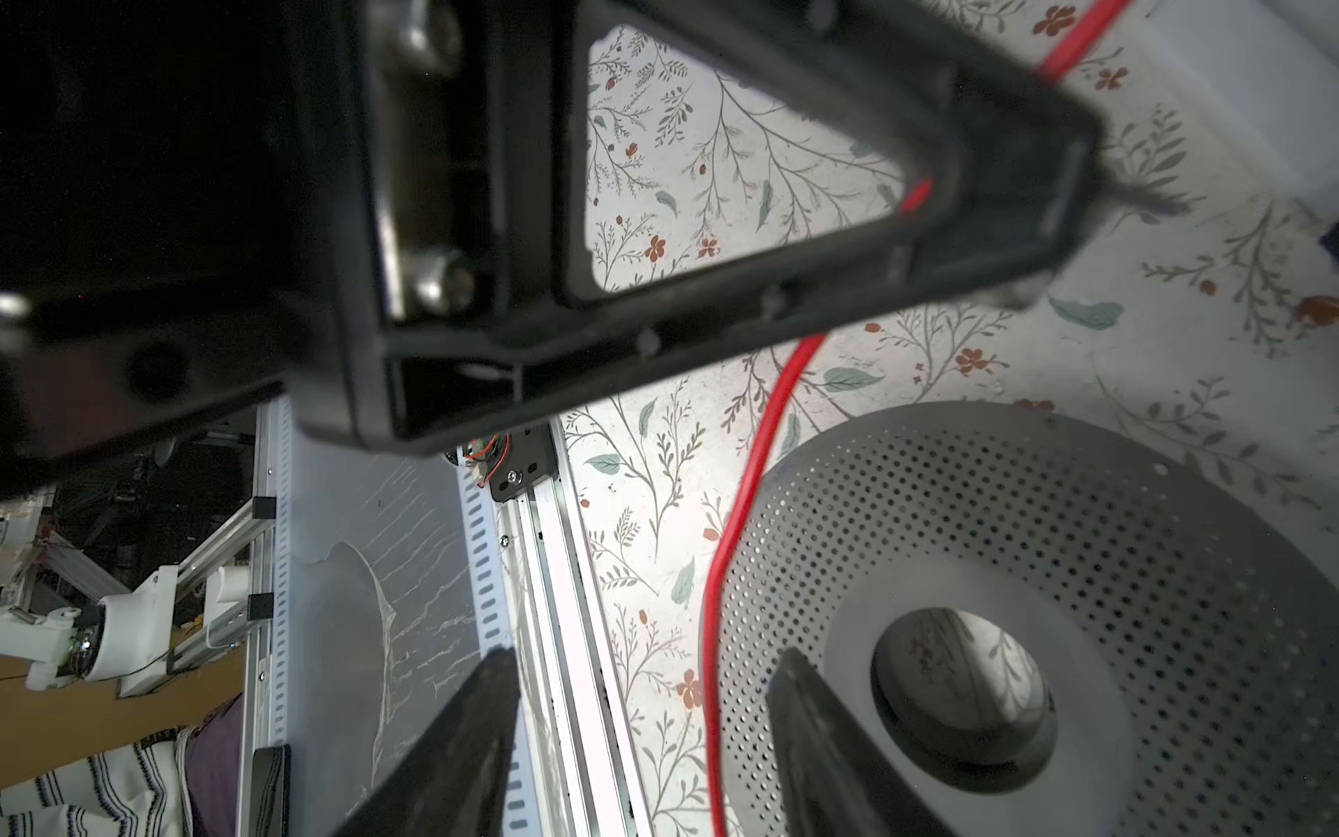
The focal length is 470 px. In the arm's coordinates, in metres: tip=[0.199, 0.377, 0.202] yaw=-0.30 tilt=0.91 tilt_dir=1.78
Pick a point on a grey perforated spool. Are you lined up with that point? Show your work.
Grey perforated spool: pixel (1015, 492)
Going straight down, the gripper lands at: (797, 614)
Offset right in the image ~ 0.081 m
Offset up in the image ~ 0.042 m
Image right, in the arm's axes = (cos(yaw), sin(yaw)) = (cos(-0.30), sin(-0.30)) = (0.955, -0.296)
Image up, in the arm's axes = (-sin(yaw), cos(yaw)) = (0.296, 0.955)
Move = offset right * image right + offset up * image up = 0.081 * (0.955, -0.296) + 0.042 * (0.296, 0.955) = (0.090, 0.016) m
New position = tip + move = (0.199, 0.377) + (0.090, 0.016) = (0.289, 0.393) m
Distance to move = sqrt(0.090**2 + 0.016**2) = 0.091 m
Lined up (within 0.02 m)? 0.091 >= 0.02, so no
